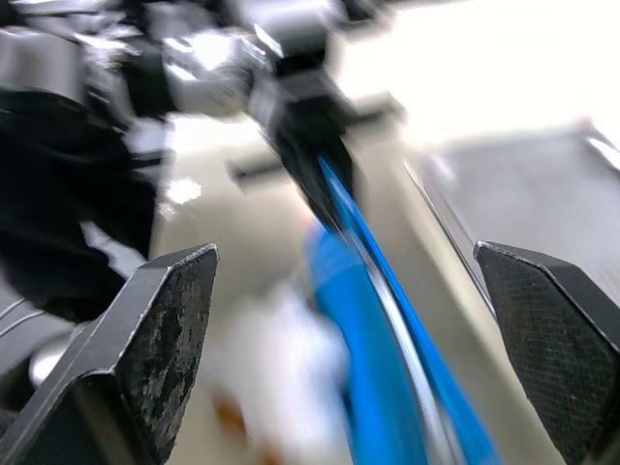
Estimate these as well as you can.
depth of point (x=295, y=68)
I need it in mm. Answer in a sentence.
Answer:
Point (x=295, y=68) appears at a camera distance of 212 mm.
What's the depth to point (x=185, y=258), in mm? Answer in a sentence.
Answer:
The image puts point (x=185, y=258) at a depth of 80 mm.
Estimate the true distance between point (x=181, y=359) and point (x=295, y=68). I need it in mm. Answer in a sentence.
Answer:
From point (x=181, y=359) to point (x=295, y=68) it is 181 mm.
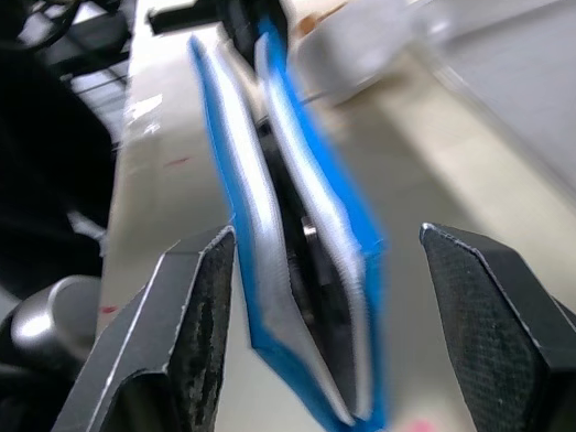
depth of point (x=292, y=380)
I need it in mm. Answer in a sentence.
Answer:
Point (x=292, y=380) appears at a camera distance of 109 mm.
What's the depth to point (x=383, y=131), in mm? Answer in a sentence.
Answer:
The image puts point (x=383, y=131) at a depth of 256 mm.
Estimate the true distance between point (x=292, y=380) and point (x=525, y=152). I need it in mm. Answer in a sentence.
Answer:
From point (x=292, y=380) to point (x=525, y=152) it is 178 mm.
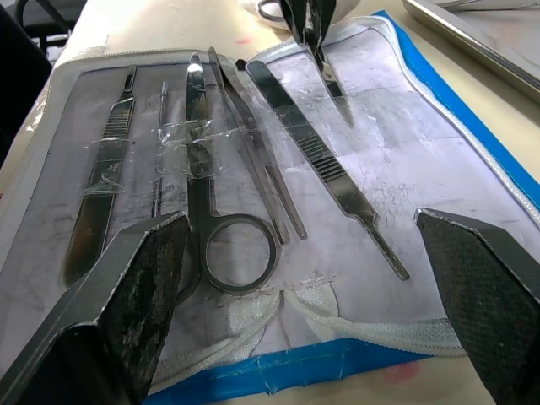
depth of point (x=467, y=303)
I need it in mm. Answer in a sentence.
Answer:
Point (x=467, y=303) appears at a camera distance of 74 mm.
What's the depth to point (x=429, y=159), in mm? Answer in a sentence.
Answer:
The image puts point (x=429, y=159) at a depth of 119 mm.
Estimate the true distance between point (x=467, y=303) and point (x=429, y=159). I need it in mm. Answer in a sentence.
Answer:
From point (x=467, y=303) to point (x=429, y=159) it is 60 mm.
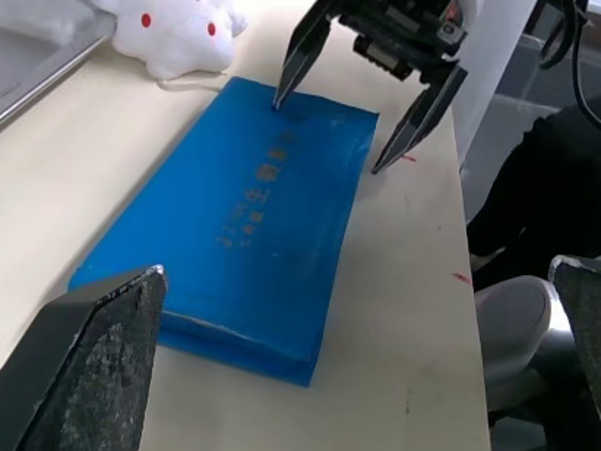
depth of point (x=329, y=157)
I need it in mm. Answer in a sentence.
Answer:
Point (x=329, y=157) appears at a camera distance of 280 mm.
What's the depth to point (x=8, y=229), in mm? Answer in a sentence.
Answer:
The image puts point (x=8, y=229) at a depth of 223 mm.
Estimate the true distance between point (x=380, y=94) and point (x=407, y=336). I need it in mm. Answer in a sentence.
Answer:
From point (x=380, y=94) to point (x=407, y=336) it is 206 mm.
